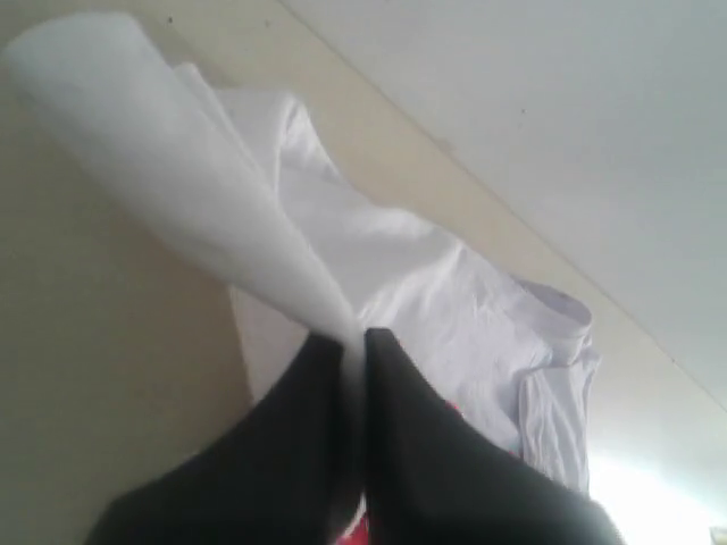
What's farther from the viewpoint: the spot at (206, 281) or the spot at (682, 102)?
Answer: the spot at (682, 102)
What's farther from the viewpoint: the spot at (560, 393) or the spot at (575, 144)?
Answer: the spot at (560, 393)
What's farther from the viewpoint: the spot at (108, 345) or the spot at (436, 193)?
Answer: the spot at (436, 193)
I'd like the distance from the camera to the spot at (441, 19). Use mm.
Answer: roughly 276mm
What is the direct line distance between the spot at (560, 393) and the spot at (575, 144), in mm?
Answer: roughly 196mm
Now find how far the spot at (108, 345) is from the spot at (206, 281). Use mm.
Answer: roughly 45mm
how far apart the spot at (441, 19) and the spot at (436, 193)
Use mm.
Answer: roughly 124mm
